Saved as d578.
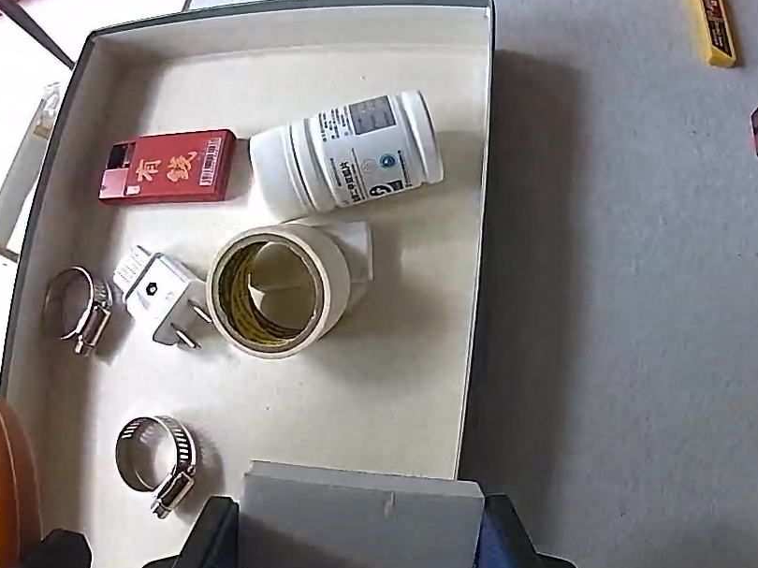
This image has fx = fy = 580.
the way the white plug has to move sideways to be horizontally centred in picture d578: right.
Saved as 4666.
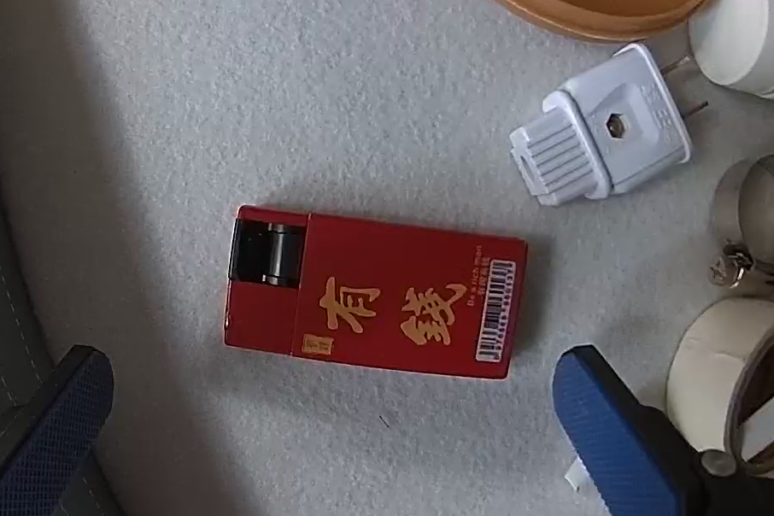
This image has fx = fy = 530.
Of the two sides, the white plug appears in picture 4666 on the right.
